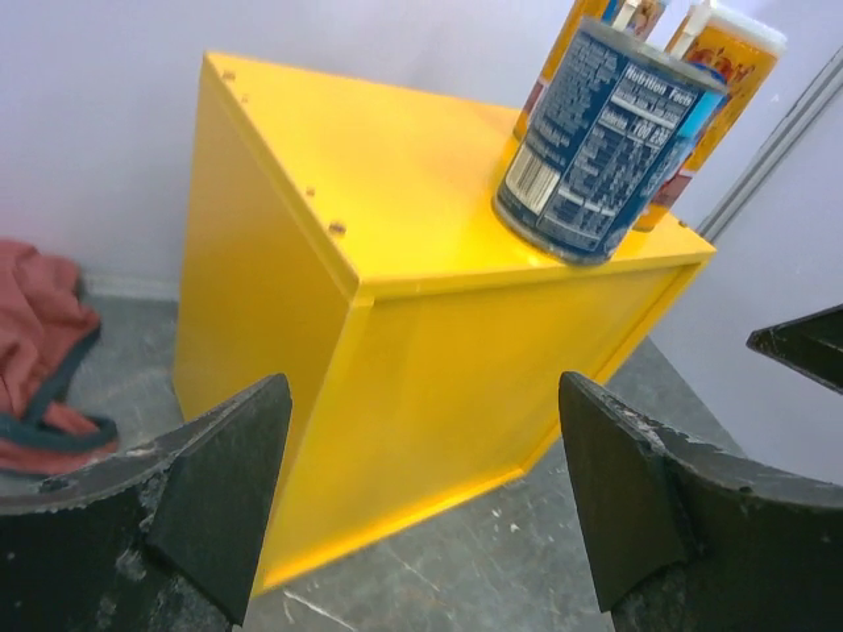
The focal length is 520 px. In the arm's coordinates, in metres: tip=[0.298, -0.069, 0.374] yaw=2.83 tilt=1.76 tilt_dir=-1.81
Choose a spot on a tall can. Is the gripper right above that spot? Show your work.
Tall can: pixel (625, 108)
Spot straight below the gripper: (394, 434)
Error right in the picture ≈ 0.081 m
Error up in the picture ≈ 0.150 m
Picture right, in the arm's axes = (cos(yaw), sin(yaw)) = (cos(2.83), sin(2.83)) = (-0.952, 0.307)
Picture up, in the arm's axes = (-sin(yaw), cos(yaw)) = (-0.307, -0.952)
Move = error right × picture right + error up × picture up = 0.081 × (-0.952, 0.307) + 0.150 × (-0.307, -0.952) = (-0.123, -0.118) m
Target = tip + move = (0.298, -0.069) + (-0.123, -0.118) = (0.175, -0.187) m
Length of the move = √((-0.123)² + (-0.118)²) = 0.170 m
Lined up (within 0.02 m)? 0.170 ≥ 0.02, so no
